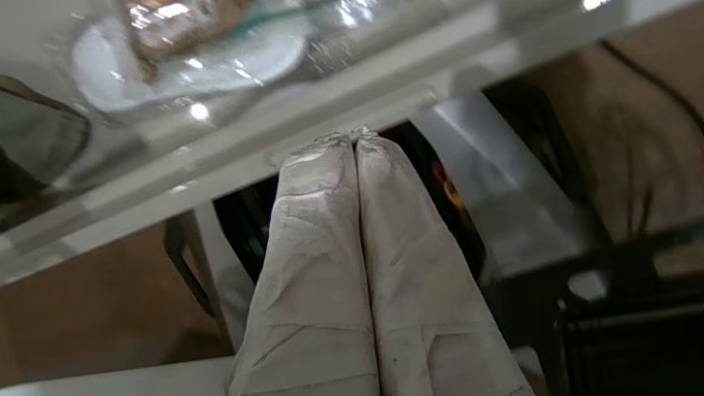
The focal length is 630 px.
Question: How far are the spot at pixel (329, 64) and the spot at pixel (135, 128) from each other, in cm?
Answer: ~23.4 cm

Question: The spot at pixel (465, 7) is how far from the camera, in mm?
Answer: That's 497 mm.

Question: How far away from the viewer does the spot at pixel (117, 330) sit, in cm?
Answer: It's roughly 136.4 cm from the lens.

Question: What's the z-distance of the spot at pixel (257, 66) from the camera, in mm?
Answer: 539 mm.

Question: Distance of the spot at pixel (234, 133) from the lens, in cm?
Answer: The depth is 60.5 cm.

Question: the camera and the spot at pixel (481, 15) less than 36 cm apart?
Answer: no

